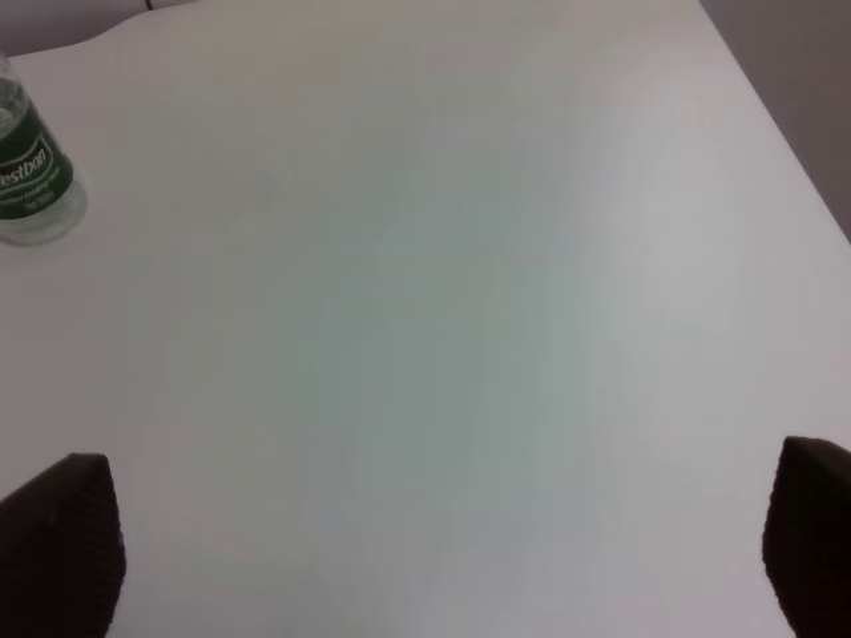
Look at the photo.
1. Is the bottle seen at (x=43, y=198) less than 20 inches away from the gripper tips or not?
yep
